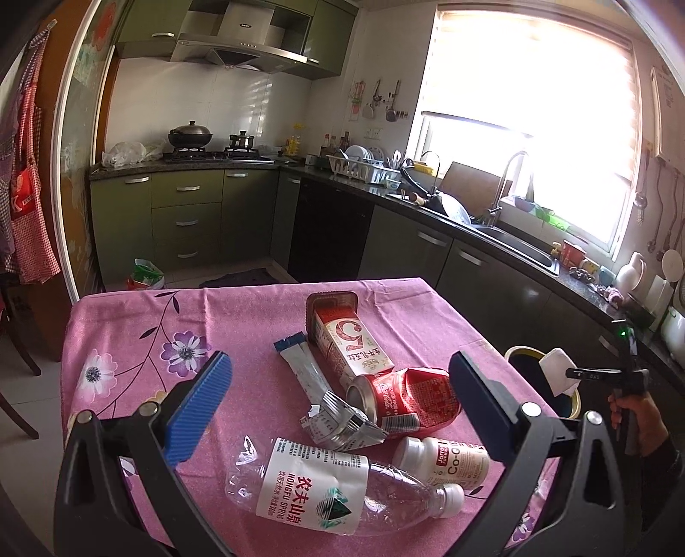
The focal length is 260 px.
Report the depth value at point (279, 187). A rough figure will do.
1.7 m

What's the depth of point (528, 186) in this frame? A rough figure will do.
0.8 m

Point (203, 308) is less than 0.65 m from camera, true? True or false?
true

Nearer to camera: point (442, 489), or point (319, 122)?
point (442, 489)

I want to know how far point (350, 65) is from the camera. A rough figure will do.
1.6 m

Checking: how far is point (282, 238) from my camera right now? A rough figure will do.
1.8 m

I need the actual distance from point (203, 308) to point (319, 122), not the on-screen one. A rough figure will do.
2.2 m

